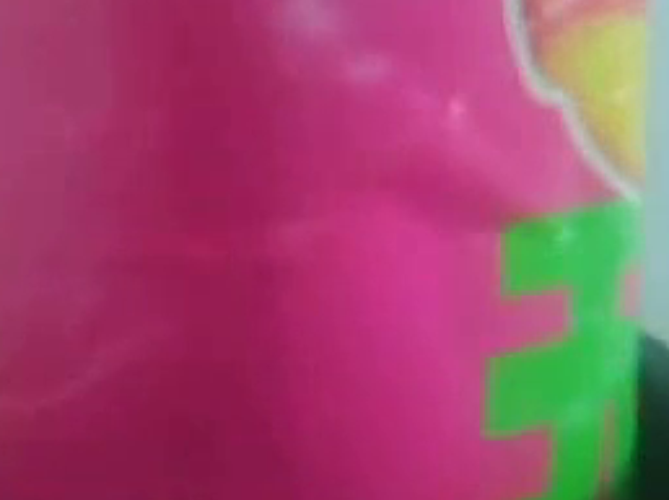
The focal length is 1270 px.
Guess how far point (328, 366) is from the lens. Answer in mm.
79
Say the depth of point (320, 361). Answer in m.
0.079
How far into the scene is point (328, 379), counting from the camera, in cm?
7.9
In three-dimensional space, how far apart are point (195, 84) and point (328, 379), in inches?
0.8
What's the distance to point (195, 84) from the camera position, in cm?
7.5
